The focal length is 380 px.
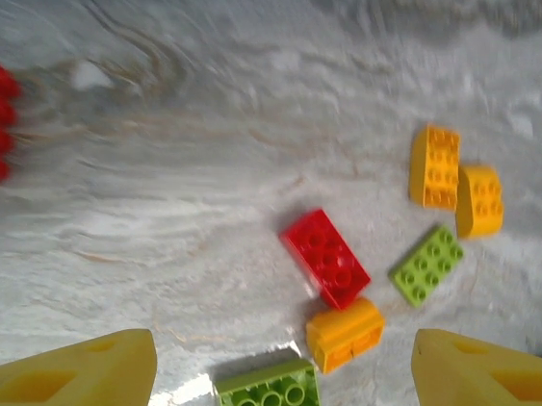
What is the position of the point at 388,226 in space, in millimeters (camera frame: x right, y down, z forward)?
(92, 18, 293)

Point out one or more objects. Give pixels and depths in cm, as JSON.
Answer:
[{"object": "lime-green brick", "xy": [266, 400], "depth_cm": 24.0}]

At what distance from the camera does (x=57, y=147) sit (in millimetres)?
228

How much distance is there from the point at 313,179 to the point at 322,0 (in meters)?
0.140

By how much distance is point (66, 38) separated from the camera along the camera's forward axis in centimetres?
23.4

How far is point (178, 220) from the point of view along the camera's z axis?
0.807 ft

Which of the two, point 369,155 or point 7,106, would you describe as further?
point 369,155

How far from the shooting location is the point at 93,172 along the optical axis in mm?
233

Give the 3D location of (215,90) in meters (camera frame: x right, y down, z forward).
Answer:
(-0.038, -0.077, 0.260)

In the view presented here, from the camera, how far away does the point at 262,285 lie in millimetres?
259

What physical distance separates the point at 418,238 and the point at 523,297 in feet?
0.411

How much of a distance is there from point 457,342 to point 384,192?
22.4cm

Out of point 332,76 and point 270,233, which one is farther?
point 332,76

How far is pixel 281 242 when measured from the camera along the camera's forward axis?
260mm

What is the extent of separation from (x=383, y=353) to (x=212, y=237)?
6.23 inches

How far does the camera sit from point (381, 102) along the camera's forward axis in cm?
30.0

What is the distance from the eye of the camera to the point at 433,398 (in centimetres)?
8.0

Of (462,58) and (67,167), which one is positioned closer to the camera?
(67,167)
